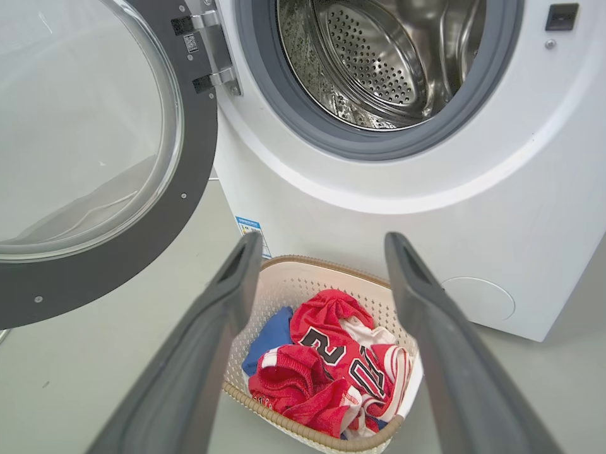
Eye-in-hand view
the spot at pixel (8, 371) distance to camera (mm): 666
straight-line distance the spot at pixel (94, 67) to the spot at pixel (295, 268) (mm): 404
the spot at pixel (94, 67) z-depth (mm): 375
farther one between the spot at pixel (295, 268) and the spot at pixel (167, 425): spot at pixel (295, 268)
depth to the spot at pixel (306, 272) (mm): 560
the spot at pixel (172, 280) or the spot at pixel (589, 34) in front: spot at pixel (589, 34)
